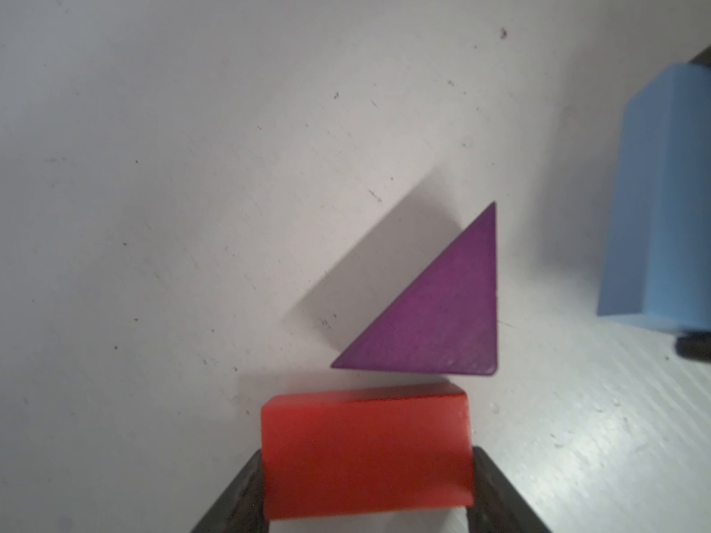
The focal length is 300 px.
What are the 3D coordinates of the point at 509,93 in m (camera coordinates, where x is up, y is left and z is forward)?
(0.055, -0.052, 0.106)

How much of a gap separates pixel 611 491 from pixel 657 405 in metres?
0.028

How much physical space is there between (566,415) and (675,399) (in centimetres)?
3.2

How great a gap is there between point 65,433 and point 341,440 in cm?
10.0

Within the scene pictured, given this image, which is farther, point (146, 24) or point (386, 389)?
point (146, 24)

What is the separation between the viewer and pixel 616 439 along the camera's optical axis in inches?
3.67

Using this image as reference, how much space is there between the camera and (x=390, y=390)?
3.57 inches

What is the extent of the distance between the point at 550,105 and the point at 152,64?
145 millimetres

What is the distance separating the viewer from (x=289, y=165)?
0.348ft

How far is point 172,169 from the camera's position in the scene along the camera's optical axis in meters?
0.107

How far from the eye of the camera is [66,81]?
113 mm

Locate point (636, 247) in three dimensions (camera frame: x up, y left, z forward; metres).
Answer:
(0.005, -0.072, 0.081)

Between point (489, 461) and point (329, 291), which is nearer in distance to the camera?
point (489, 461)

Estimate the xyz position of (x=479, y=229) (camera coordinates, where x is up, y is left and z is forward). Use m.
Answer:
(0.009, -0.032, 0.079)

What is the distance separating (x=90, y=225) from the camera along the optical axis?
4.17 inches

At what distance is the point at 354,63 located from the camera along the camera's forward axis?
109 mm

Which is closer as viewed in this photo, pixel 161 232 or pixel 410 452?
pixel 410 452

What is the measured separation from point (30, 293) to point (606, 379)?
0.651 feet

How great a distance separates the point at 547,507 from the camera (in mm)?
92

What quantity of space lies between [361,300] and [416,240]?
1.05 inches

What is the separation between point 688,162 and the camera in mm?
80
